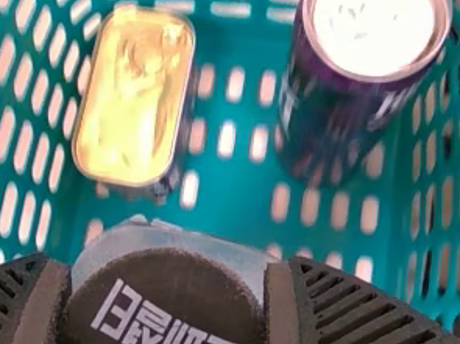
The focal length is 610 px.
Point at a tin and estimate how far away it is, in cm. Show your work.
Position in the image: (375, 11)
Endpoints: (293, 24), (409, 98)
Span in the image = √((409 − 293)² + (98 − 24)²) = 138 px
Physical span ≈ 5.4 cm
Depth = focal length × physical span ÷ span in the image = 610 × 5.4 ÷ 138 = 23.9 cm
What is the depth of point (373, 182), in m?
0.371
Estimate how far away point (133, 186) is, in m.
0.332
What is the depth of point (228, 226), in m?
0.370
